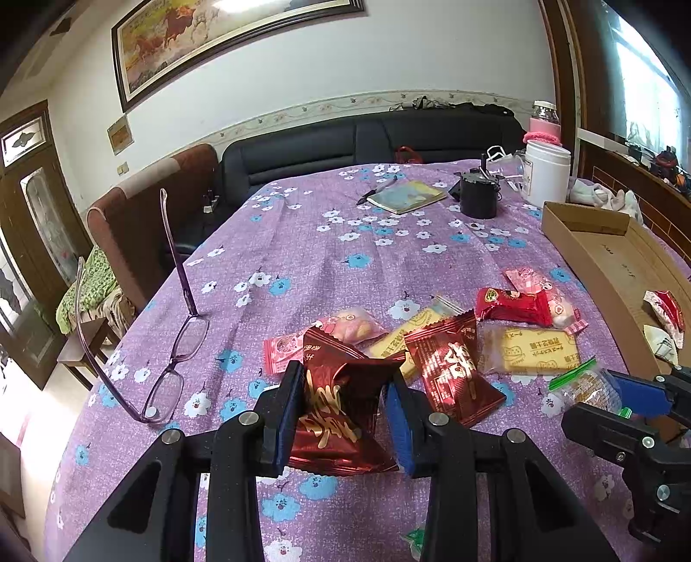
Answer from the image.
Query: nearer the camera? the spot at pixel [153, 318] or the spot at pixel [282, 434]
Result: spot at pixel [282, 434]
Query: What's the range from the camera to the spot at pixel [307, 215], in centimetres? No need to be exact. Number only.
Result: 41
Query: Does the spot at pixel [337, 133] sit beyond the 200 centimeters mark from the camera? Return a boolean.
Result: false
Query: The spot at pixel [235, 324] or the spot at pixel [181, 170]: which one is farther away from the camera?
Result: spot at pixel [181, 170]
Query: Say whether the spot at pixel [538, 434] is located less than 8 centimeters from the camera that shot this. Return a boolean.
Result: false
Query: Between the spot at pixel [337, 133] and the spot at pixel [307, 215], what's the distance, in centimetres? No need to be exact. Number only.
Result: 109
